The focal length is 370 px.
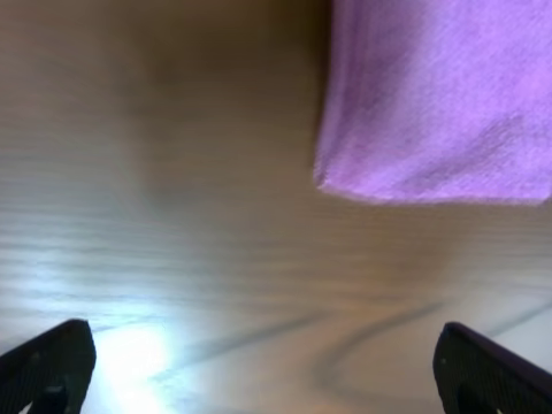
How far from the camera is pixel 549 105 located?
207mm

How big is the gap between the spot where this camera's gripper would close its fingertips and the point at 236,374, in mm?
134

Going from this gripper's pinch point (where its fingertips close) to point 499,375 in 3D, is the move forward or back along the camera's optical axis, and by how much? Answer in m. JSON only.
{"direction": "back", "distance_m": 0.023}

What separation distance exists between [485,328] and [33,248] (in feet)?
0.92

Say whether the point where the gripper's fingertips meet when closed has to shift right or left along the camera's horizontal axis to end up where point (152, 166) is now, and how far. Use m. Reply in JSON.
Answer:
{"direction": "left", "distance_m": 0.054}

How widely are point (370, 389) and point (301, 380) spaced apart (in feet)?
0.17

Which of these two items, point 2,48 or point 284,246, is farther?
point 284,246

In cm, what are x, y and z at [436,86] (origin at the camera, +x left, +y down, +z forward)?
(-8.1, -6.1, 19.1)

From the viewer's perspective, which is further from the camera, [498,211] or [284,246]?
[498,211]

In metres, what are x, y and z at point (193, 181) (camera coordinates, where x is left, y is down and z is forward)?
(0.041, -0.013, 0.183)

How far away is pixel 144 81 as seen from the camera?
0.548 ft

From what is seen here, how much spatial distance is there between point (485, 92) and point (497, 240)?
101 millimetres

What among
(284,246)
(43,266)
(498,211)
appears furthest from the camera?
(498,211)

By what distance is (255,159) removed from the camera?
0.622 feet

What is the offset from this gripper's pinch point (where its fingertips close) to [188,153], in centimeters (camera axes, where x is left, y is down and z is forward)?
(3.8, -6.0, 8.4)

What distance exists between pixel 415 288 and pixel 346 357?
61 mm

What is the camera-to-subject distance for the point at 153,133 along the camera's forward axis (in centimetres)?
17.3

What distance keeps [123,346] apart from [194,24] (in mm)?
163

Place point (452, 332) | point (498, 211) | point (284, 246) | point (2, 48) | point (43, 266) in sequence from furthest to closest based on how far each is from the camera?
point (498, 211) → point (284, 246) → point (43, 266) → point (2, 48) → point (452, 332)

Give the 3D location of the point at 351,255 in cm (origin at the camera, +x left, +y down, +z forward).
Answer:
(-4.3, 2.8, 21.8)

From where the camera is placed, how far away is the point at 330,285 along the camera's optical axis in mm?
218

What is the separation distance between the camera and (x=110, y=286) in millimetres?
182

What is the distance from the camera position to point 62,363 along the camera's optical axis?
0.263 feet

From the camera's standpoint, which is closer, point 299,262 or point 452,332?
point 452,332

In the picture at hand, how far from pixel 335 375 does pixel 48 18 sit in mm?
240

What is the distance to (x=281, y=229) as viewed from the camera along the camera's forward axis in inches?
7.94

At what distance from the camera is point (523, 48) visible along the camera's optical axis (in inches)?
7.82
